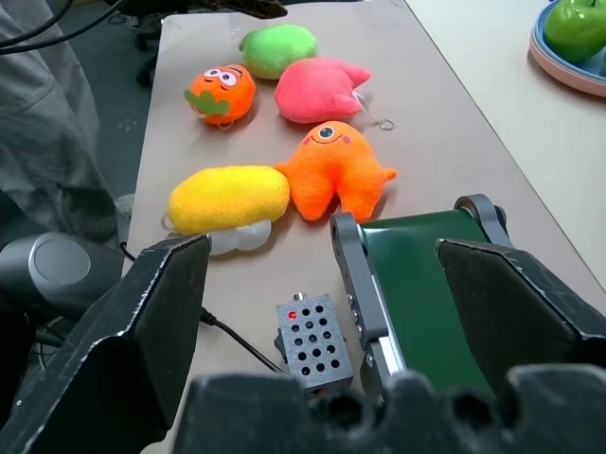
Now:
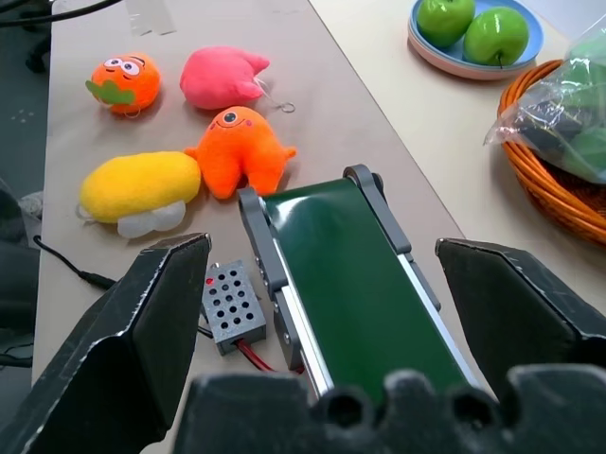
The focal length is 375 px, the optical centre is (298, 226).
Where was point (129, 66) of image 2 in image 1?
[226, 77]
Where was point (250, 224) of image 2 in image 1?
[345, 255]
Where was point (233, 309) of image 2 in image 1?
[317, 353]
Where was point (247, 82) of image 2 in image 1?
[345, 96]
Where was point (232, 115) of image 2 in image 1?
[328, 130]
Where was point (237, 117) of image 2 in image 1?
[333, 133]
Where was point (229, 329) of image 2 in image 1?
[311, 377]
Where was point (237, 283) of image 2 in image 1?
[323, 321]
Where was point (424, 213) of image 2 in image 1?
[550, 257]
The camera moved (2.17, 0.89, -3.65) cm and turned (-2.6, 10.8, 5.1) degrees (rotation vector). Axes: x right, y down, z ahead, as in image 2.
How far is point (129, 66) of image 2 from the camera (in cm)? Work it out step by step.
Match in image 1: (226, 77)
Lens distortion: small
Without the rotation = (226, 77) rotated by (2.6, -10.8, -5.1) degrees = (132, 58)
Disparity in y = 58 - 66 = -8 px, too small to triangulate
Depth by eye ~ 40.5 cm
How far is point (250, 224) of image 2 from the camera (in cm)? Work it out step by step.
Match in image 1: (345, 255)
Lens distortion: small
Without the rotation = (345, 255) rotated by (2.6, -10.8, -5.1) degrees = (276, 237)
Disparity in x = 276 - 250 = 26 px
Pixels from centre = 276 - 298 = -22 px
Depth = (focal length * move right - pixels from centre * move ahead) / disparity = (375 * 2.17 - (-22) * (-3.65)) / 26 = (813.75 - 80.3) / 26 = 733.45 / 26 = 28.2 cm
